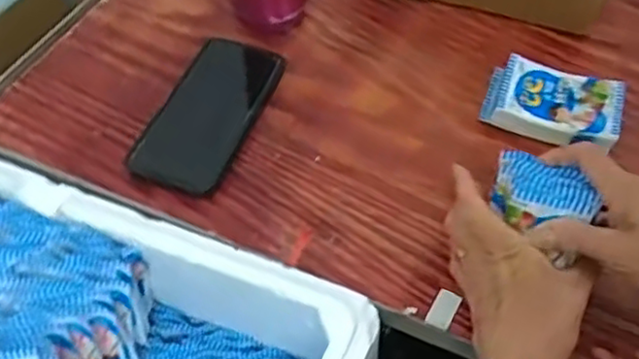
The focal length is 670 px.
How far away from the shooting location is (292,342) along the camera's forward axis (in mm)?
537

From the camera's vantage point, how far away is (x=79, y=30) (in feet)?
2.20

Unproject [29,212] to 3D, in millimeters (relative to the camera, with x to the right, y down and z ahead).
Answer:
(-226, 27, 544)

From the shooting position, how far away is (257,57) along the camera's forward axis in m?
0.62

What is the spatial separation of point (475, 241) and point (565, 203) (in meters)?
0.06

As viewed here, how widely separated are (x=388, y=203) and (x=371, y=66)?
0.524ft

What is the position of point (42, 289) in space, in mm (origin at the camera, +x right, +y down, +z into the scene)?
(-204, 82, 509)

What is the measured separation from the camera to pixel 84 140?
0.59 m

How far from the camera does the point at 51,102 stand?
0.62m

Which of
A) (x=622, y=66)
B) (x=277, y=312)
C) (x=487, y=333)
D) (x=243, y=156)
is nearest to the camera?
(x=487, y=333)

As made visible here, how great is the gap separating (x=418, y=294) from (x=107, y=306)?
231 mm

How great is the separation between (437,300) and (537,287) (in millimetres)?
87

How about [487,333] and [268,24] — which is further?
[268,24]

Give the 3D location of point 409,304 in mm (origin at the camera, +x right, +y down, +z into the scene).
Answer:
(67, 93, 495)

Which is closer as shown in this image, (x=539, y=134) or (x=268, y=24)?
(x=539, y=134)

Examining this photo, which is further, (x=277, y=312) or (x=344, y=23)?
(x=344, y=23)

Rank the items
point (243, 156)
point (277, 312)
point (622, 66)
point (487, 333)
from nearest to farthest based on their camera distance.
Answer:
point (487, 333), point (277, 312), point (243, 156), point (622, 66)

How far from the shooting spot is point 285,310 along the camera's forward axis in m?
0.49

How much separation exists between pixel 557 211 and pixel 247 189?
0.820 ft

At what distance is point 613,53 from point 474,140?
184mm

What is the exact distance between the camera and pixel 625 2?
69.2cm

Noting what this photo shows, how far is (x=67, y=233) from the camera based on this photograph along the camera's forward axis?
52.5 centimetres

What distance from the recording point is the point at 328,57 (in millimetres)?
649
